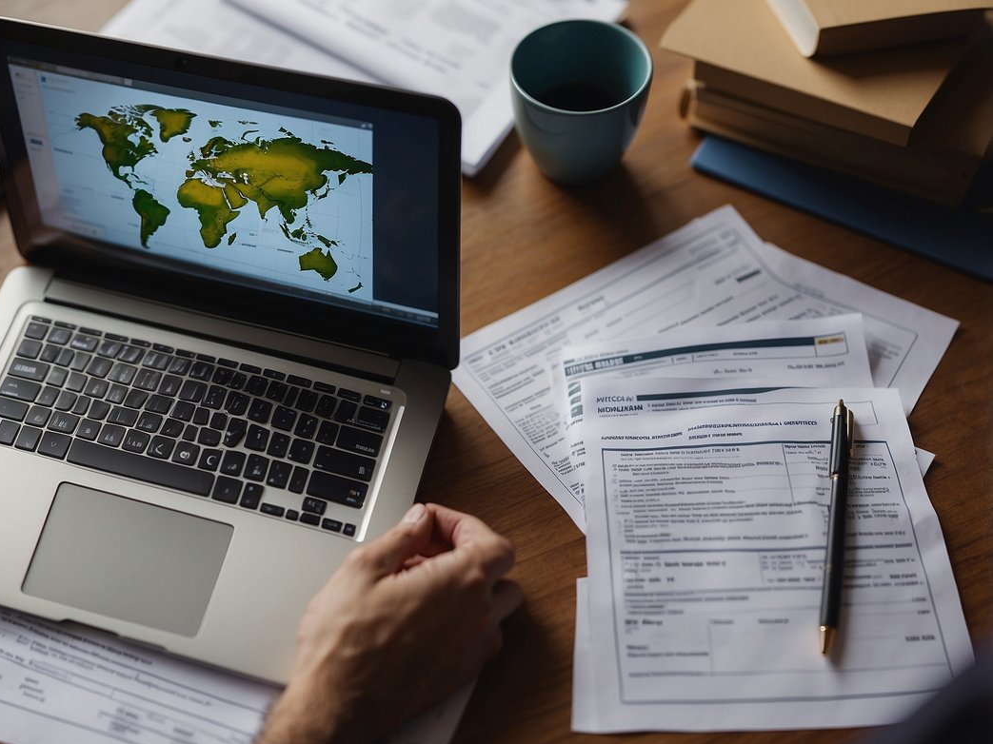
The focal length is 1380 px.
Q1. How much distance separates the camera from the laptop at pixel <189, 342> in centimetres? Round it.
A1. 91 cm

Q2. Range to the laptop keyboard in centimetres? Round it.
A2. 87 cm

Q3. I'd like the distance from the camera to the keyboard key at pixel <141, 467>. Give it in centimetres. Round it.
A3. 86 cm

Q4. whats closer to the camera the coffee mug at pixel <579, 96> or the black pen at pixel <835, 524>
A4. the black pen

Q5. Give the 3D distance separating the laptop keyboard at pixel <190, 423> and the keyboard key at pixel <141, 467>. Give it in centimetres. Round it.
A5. 4 cm

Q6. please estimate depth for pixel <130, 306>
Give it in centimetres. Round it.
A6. 93 cm

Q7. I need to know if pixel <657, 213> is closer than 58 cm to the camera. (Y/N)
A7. N

